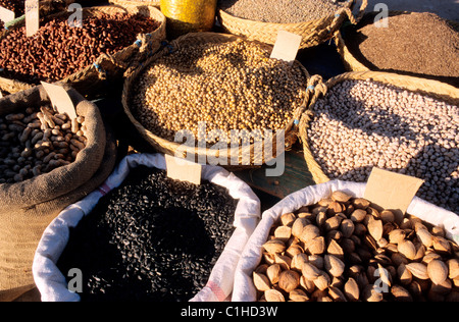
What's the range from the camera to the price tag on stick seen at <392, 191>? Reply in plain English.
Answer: From the viewpoint of this photo, the price tag on stick seen at <392, 191> is 73.8 cm away.
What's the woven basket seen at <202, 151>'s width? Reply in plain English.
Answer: Side to side, the width of the woven basket seen at <202, 151> is about 38.8 cm.
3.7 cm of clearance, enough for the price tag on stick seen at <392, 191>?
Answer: No
